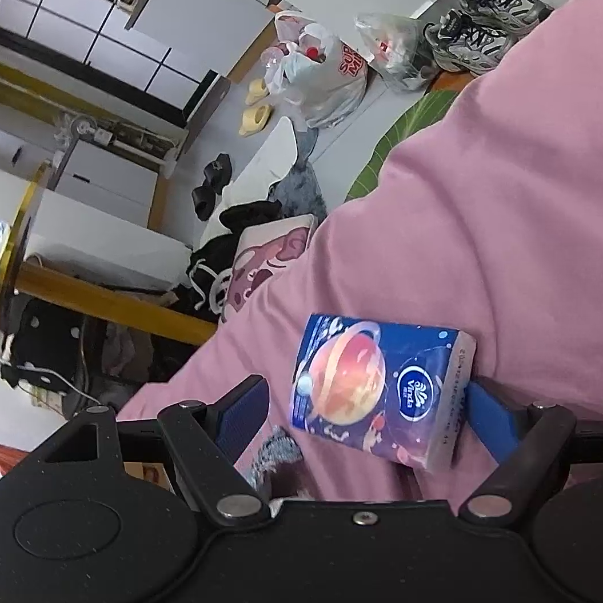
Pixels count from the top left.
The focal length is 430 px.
Roughly how far is the box near x=374, y=387 from the wooden table leg near x=37, y=281 in the actual scene? -> about 95.1 centimetres
How much jaw opening does the box near x=374, y=387 require? -> about 4.8 centimetres
Report the depth value at the box near x=374, y=387. -> about 15.0 centimetres
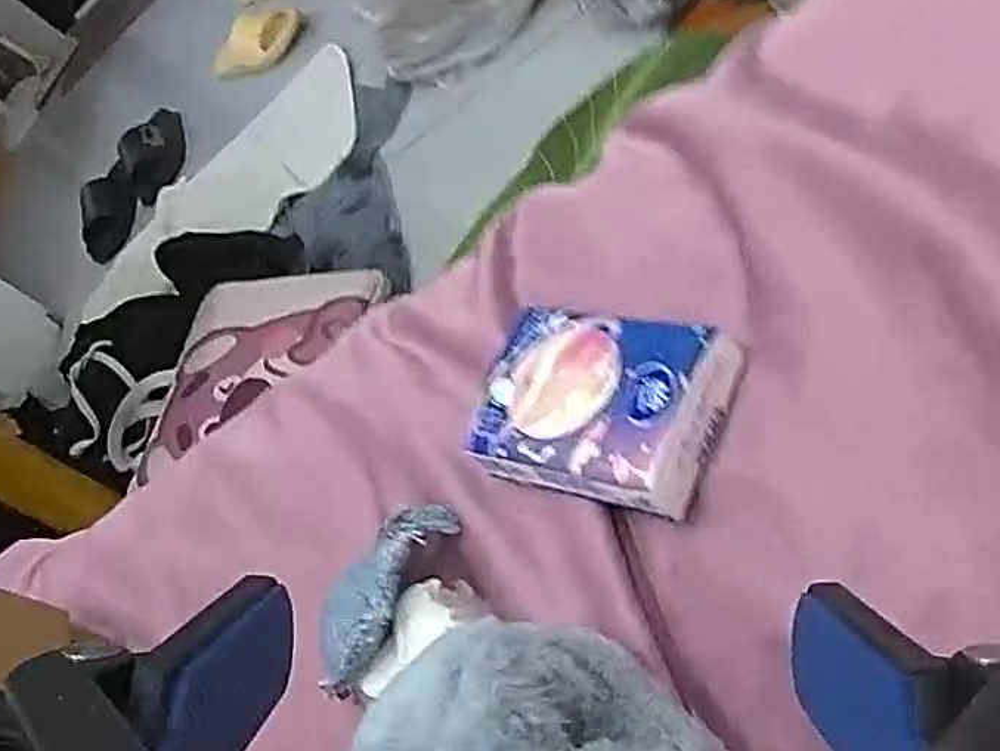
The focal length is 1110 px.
Report the depth value at the box near x=591, y=407. -> about 28.3 centimetres
